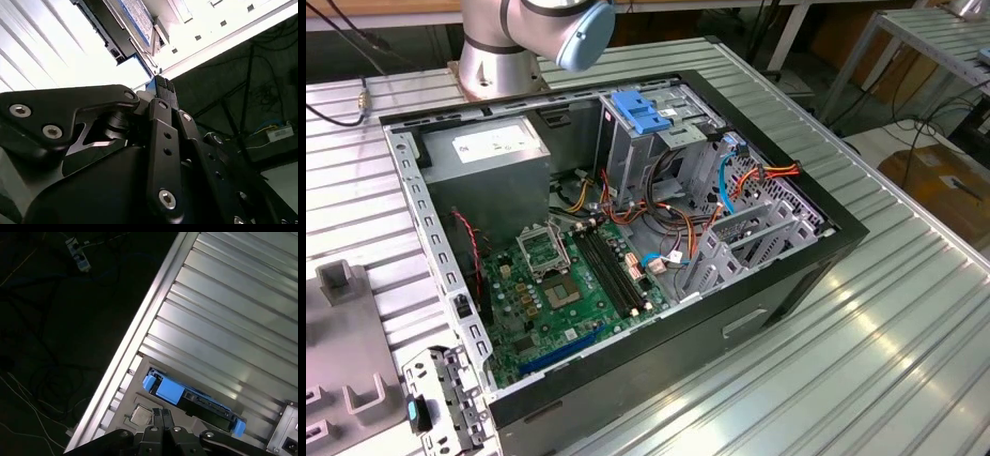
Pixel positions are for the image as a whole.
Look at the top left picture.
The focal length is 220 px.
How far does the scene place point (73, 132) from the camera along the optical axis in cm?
7.7

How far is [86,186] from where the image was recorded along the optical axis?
0.066 metres

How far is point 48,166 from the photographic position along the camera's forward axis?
71mm

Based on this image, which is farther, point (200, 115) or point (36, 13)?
point (200, 115)

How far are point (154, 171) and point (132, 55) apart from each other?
0.134 m

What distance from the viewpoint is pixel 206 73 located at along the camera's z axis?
1.256m

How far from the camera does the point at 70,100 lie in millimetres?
89

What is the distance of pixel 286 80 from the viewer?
4.177 ft

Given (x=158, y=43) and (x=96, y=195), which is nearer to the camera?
(x=96, y=195)

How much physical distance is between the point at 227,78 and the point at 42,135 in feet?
4.293

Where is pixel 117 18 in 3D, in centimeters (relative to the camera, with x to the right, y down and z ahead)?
(-2.4, -7.3, 17.3)

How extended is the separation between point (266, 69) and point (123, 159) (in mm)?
1357

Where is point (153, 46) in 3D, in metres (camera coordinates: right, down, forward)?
(0.004, -0.069, 0.233)

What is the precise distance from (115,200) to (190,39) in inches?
12.11

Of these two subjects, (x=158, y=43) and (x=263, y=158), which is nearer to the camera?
(x=158, y=43)

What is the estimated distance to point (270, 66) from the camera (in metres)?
1.227

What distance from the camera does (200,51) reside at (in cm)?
34.4
